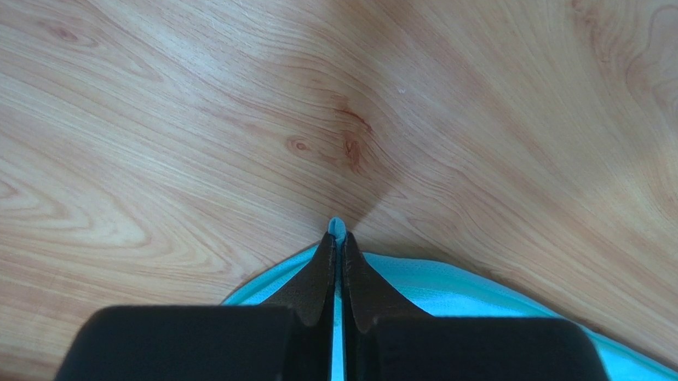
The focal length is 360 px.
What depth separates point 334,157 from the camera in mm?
128

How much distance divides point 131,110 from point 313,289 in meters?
0.09

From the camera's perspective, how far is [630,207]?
0.15 m

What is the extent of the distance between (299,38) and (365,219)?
0.242 feet

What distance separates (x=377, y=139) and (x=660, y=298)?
7.28 inches

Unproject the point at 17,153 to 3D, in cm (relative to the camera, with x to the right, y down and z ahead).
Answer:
(-11.2, -1.3, 12.3)

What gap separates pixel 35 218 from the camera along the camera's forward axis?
140 mm

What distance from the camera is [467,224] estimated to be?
14.9cm

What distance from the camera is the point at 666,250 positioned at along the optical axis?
0.16 metres

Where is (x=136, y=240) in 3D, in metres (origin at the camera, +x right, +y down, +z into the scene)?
(-0.085, 0.021, 0.148)

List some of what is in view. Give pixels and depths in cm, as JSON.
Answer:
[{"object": "cloth", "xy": [446, 293], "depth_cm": 16.4}]

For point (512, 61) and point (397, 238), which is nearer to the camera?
point (512, 61)

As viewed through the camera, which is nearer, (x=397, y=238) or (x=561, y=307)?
(x=397, y=238)

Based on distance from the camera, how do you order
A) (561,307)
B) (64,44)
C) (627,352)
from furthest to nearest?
(627,352) > (561,307) > (64,44)

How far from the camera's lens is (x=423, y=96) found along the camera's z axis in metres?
0.12

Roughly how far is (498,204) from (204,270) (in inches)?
5.14

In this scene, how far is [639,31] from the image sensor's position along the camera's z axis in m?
0.11

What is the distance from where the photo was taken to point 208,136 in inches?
4.81
